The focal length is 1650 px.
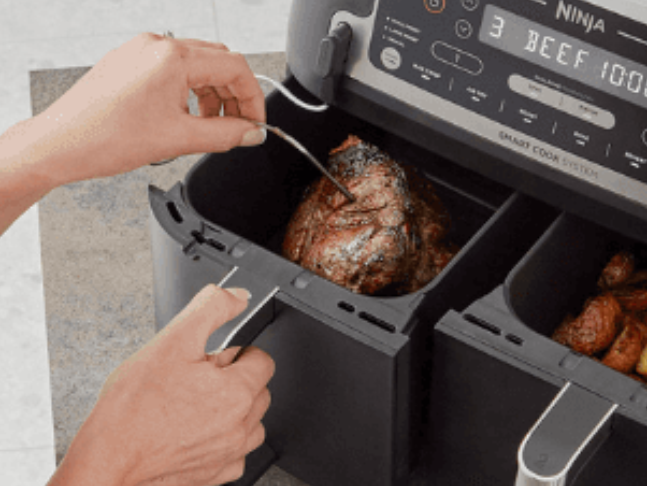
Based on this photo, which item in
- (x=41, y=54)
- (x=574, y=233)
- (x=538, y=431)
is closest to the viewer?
(x=538, y=431)

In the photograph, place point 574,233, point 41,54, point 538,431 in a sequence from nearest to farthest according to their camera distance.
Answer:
point 538,431 < point 574,233 < point 41,54

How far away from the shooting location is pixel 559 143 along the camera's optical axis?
1064 millimetres

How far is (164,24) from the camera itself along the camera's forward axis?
300cm

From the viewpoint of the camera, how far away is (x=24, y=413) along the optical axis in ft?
7.99

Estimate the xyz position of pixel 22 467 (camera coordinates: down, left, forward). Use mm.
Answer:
(325, 435, 2367)

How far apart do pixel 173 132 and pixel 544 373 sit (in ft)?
1.09

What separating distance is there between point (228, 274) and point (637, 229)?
0.85ft

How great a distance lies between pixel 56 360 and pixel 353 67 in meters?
0.32

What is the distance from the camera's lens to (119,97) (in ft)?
3.77

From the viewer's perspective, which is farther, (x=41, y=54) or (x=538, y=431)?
(x=41, y=54)

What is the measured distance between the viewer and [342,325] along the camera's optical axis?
1.01 metres

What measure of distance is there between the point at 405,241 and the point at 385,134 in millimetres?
125

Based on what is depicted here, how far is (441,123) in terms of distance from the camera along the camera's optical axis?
1105 mm

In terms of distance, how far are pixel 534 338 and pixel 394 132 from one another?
22 cm

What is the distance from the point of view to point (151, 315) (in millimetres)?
1261

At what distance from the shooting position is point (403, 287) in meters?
1.14

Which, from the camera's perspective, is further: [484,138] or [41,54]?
[41,54]

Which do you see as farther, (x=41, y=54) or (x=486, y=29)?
(x=41, y=54)

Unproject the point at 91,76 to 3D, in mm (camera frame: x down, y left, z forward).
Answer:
(-121, 169, 1194)

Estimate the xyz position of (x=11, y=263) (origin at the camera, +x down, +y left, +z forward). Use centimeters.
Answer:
(3, 50, 263)

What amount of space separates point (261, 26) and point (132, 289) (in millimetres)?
1752

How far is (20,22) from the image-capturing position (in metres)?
3.00
